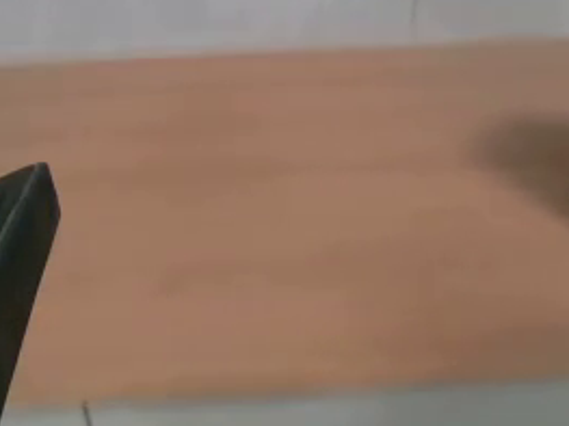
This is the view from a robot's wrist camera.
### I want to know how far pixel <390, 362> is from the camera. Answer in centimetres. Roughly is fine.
~40 cm

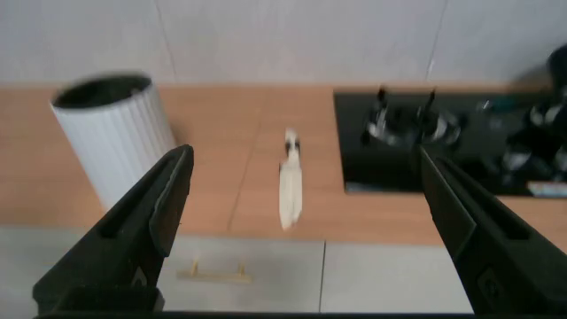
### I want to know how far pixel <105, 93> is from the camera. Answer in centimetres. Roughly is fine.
~49 cm

